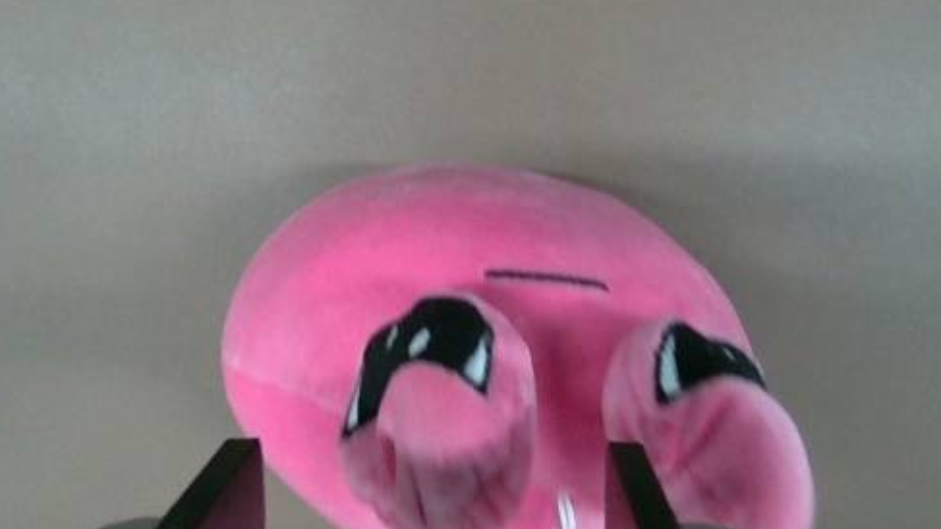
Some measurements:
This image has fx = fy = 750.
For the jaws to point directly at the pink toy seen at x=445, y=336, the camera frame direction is up.
